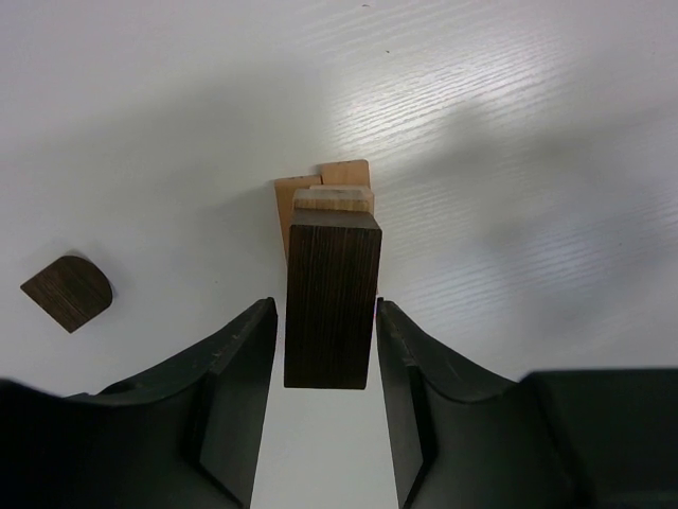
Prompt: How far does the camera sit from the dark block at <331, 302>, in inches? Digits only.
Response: 5.5

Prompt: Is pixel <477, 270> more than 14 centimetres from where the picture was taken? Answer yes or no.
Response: yes

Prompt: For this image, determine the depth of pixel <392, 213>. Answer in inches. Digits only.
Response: 9.3

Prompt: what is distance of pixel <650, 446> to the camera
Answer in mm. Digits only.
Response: 30

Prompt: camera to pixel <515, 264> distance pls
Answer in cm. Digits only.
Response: 24.9

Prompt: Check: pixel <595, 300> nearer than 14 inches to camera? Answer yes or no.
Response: yes

